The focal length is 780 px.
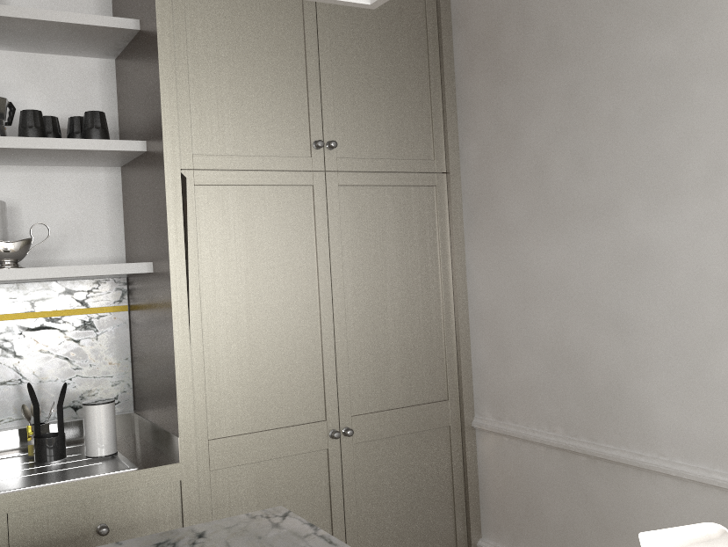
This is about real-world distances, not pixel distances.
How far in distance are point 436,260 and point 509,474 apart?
758mm

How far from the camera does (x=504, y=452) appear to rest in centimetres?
262

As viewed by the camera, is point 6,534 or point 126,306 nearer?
point 6,534

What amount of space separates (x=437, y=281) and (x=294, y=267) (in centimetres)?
55

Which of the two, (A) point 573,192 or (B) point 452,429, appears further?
(B) point 452,429

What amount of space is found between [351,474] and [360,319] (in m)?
0.50

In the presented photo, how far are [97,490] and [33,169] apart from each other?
1.08 metres

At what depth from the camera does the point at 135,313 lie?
261 cm

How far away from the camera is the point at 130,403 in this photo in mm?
2677

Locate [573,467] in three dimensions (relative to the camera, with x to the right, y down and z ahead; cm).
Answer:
(63, 58, 235)

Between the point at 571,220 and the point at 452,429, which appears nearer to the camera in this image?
the point at 571,220

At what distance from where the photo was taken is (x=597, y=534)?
2273mm

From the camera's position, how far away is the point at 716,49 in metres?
1.85

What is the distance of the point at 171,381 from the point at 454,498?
109 centimetres

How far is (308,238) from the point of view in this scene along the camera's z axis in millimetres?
2477

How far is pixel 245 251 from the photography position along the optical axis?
2.37 meters

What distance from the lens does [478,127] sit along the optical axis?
2645 millimetres

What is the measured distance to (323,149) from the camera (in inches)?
98.7

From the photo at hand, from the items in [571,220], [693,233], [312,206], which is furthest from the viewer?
[312,206]

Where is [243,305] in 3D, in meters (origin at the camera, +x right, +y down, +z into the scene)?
(-0.36, 0.10, 2.37)

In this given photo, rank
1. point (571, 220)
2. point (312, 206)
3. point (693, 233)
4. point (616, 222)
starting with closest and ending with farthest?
point (693, 233)
point (616, 222)
point (571, 220)
point (312, 206)

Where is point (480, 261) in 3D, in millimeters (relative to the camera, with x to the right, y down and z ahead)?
(401, -41, 2673)

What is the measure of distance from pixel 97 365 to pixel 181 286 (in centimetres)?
60
